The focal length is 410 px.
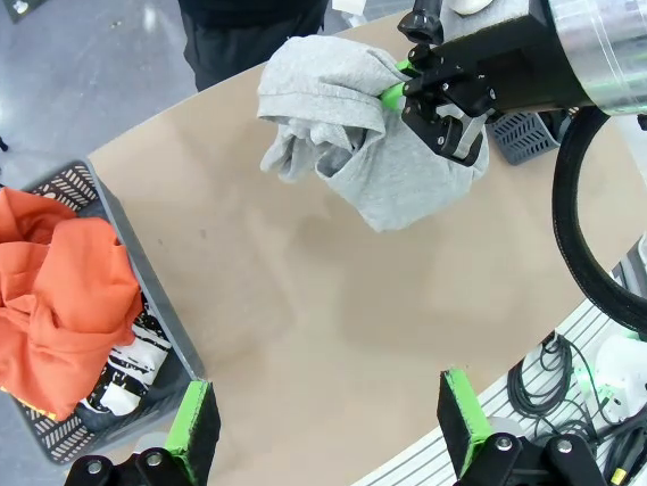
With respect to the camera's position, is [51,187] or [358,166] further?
[51,187]

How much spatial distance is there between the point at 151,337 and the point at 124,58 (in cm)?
145.4

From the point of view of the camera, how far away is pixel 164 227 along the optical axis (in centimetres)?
52.5

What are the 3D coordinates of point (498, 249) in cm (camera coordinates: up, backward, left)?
(-1.0, -59.9, -27.1)

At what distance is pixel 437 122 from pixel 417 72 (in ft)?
0.21

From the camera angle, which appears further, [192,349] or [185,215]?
[185,215]

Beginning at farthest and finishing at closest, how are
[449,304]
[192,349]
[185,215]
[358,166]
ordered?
[449,304]
[185,215]
[192,349]
[358,166]

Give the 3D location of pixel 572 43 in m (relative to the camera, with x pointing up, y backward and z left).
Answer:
(0.078, -0.125, -0.096)

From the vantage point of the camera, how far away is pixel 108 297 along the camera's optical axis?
374 millimetres

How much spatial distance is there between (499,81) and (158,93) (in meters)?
1.54

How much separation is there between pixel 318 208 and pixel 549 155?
16.96 inches

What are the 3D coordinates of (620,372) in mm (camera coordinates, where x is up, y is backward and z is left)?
(-270, -679, -628)

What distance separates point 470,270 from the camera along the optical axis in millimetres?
586

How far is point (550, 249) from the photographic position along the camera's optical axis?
61.8 centimetres

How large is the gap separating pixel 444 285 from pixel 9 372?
57.1 centimetres

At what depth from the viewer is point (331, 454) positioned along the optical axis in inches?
20.31

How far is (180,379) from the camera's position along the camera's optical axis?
49.4cm

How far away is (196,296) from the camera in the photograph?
51.9cm

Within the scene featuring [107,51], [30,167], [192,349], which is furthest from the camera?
[107,51]

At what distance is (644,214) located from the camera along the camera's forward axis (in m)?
0.68

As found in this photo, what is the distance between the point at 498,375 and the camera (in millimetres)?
572

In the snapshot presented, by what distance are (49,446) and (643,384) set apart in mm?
1004

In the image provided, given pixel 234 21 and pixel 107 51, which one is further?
pixel 107 51
